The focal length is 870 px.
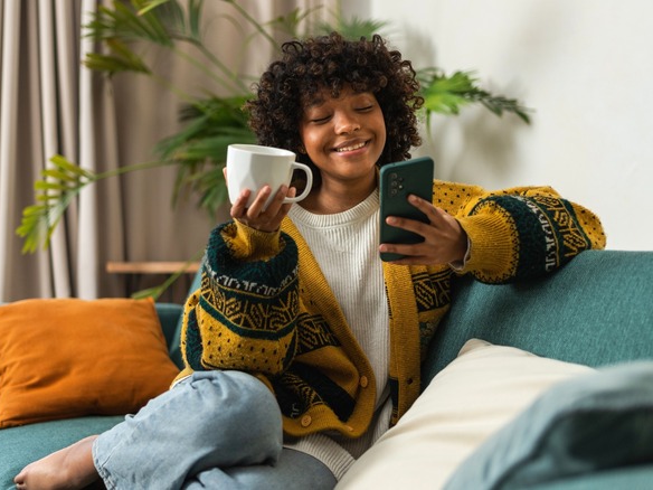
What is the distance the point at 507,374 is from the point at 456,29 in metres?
1.99

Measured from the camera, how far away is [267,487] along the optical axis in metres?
1.14

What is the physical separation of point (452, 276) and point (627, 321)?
0.44 meters

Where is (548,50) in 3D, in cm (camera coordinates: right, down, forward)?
(62, -54, 245)

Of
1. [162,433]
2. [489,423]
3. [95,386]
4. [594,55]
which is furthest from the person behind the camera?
[594,55]

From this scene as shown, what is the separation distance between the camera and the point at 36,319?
203 cm

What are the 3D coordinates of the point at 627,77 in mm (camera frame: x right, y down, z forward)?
(752, -418, 2202)

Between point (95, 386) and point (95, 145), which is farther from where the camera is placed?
point (95, 145)

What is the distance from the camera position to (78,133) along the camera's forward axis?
3.05 meters

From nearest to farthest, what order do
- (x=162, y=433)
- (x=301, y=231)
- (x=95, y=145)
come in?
(x=162, y=433), (x=301, y=231), (x=95, y=145)

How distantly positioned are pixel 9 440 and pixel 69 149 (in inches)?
59.6

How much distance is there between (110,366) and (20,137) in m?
1.35

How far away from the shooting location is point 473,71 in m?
2.74

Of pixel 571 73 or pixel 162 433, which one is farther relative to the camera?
pixel 571 73

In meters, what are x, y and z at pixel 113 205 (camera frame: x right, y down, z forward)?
(-0.76, -0.14, 3.07)

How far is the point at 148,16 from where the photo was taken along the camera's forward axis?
298 cm

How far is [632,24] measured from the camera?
2.18 meters

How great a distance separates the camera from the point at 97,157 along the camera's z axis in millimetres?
3073

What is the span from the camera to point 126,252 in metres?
3.16

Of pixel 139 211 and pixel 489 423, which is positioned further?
pixel 139 211

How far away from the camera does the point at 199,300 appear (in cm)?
135

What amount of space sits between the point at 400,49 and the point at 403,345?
1.95 m

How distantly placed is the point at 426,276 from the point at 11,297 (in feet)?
6.41
